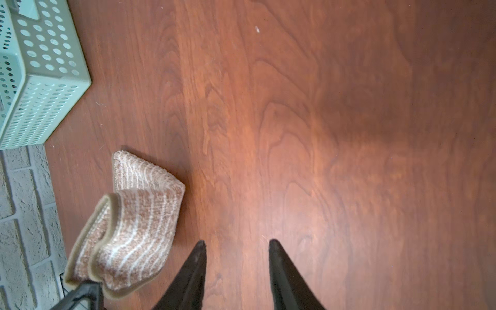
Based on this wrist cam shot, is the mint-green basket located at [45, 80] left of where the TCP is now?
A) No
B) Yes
B)
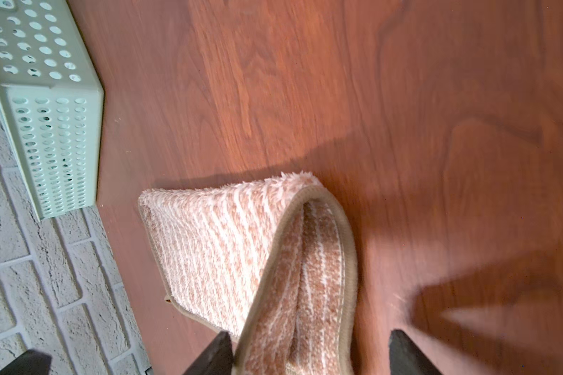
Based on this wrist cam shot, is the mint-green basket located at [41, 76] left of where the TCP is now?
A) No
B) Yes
B)
